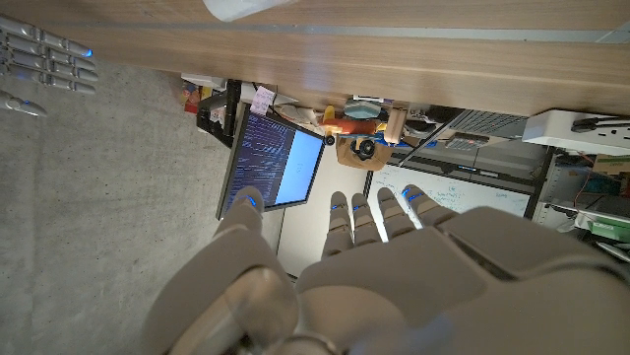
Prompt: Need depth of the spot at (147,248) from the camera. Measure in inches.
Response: About 44.0 in.

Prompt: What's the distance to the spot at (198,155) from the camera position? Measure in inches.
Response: Estimated at 50.9 in.

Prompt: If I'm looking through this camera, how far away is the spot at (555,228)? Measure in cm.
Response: Estimated at 160.1 cm.

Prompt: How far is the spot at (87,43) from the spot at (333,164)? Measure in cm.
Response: That's roughly 190.9 cm.

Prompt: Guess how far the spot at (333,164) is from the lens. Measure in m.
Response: 2.340 m or so.

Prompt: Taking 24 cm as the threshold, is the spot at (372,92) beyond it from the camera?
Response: yes

